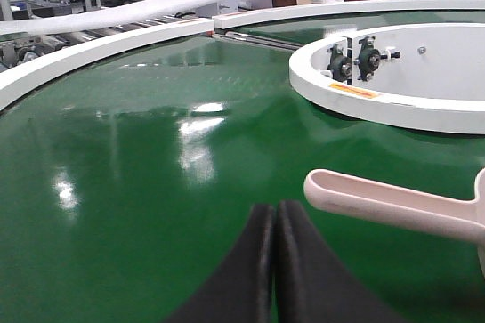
the handle depth	0.279 meters
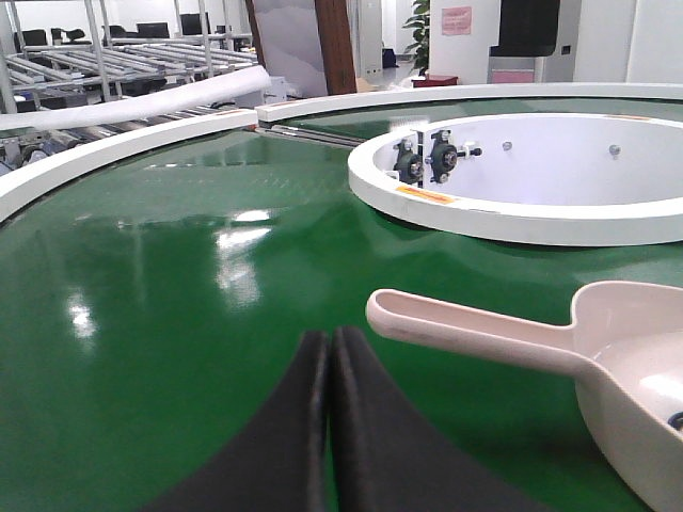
the handle depth	0.279 meters
